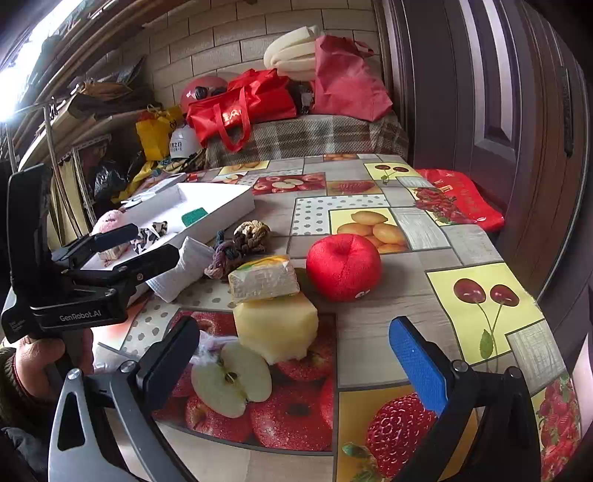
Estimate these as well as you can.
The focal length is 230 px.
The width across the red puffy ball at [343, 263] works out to 6 centimetres.
